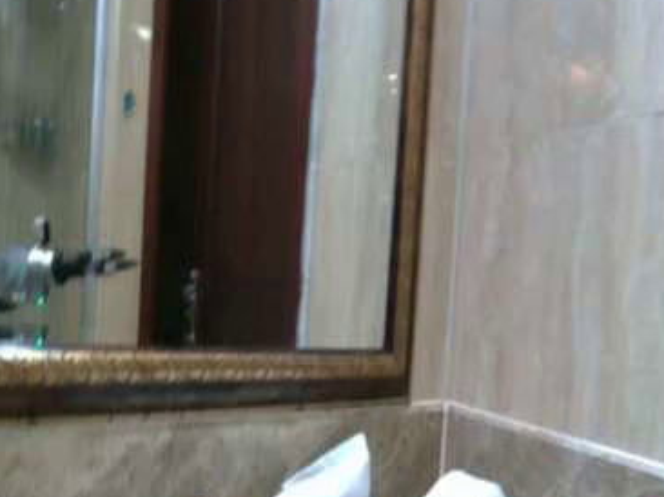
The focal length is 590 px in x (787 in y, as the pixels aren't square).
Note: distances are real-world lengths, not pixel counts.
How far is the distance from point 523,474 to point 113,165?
1.365 meters

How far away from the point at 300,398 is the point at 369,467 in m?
0.105

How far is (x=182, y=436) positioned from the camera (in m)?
0.544

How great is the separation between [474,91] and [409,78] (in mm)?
111

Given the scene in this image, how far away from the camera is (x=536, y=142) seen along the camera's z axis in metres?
0.734

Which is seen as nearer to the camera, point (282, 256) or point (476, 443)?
point (476, 443)

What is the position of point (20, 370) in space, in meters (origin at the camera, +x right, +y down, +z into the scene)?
(-0.246, 0.072, 0.454)

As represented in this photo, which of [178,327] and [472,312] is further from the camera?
[178,327]

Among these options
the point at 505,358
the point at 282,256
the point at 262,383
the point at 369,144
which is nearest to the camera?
the point at 262,383

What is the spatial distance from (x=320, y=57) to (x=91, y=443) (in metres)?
0.727

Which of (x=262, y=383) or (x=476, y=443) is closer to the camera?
(x=262, y=383)

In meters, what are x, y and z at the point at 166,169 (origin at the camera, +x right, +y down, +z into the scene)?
(-0.403, -0.141, 1.440)

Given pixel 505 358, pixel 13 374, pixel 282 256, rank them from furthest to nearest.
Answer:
pixel 282 256 > pixel 505 358 > pixel 13 374

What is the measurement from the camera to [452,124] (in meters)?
0.811

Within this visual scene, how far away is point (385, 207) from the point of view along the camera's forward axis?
0.775 meters

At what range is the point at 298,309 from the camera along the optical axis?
103.7 centimetres

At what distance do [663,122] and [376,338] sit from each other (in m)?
0.356

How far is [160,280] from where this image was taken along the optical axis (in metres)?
1.424

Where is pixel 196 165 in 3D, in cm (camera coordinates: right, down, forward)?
(-33.0, -14.8, 145.0)

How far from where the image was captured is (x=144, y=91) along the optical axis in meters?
1.589

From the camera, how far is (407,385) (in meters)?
0.721

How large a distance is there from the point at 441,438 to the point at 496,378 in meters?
0.093

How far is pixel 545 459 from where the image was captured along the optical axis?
0.653 meters
